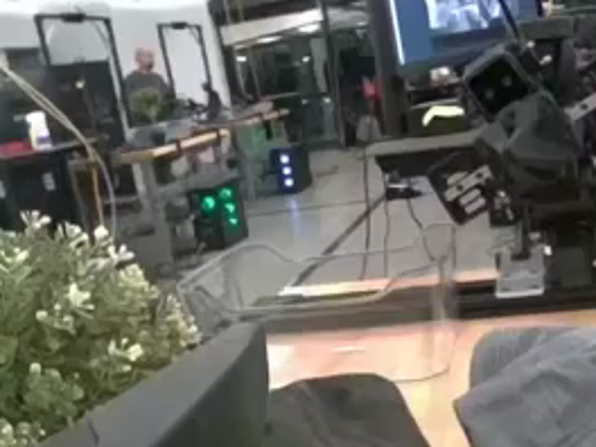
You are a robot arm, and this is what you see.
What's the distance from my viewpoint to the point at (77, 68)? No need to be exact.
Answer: 5.1 m
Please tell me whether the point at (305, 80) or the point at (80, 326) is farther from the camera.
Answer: the point at (305, 80)
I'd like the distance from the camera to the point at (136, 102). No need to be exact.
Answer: 5.2 m
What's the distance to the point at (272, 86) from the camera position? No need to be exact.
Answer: 5.1 m
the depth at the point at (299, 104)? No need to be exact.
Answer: 5.1 m
